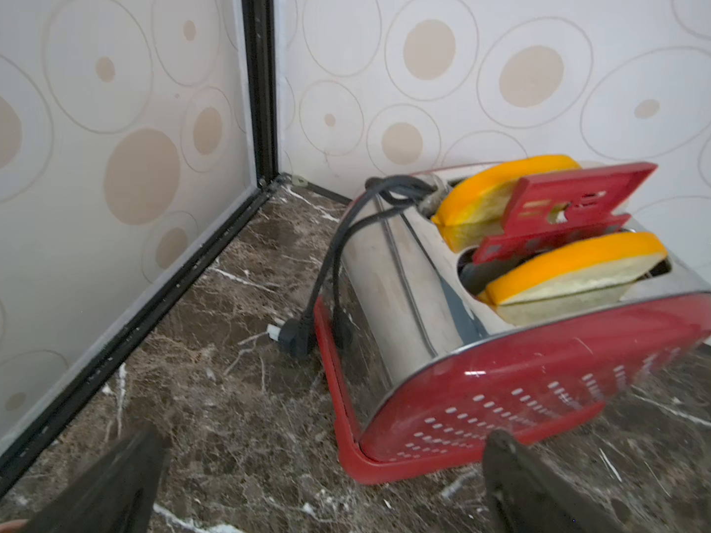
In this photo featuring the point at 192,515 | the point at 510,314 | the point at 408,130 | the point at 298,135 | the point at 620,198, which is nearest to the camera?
the point at 510,314

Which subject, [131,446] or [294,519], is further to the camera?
[294,519]

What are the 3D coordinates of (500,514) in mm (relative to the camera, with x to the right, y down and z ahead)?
(37, 60, 91)

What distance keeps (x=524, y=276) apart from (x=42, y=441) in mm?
449

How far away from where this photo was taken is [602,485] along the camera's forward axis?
343mm

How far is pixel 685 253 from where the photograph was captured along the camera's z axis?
445mm

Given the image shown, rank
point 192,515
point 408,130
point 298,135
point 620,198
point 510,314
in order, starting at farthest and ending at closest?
point 298,135
point 408,130
point 192,515
point 620,198
point 510,314

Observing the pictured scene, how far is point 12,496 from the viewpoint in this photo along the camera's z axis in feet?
0.80

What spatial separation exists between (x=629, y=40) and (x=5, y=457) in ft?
2.30

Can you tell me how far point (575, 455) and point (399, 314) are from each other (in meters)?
0.28

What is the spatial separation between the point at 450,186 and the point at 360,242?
7.4 cm

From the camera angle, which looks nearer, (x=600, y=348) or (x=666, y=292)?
(x=600, y=348)

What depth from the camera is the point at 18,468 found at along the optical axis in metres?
0.28

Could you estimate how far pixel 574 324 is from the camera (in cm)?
19.7

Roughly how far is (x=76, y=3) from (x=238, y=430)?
36.1 centimetres

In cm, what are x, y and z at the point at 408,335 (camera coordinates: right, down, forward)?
(3.0, 3.8, 20.0)

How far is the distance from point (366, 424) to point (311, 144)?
409 mm

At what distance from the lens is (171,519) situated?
25.9cm

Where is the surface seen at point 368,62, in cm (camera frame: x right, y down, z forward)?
(1.4, -24.2, 41.9)

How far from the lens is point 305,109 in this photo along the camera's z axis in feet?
1.61

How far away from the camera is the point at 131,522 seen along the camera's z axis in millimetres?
78

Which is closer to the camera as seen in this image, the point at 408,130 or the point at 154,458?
the point at 154,458

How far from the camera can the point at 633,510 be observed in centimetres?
33.5
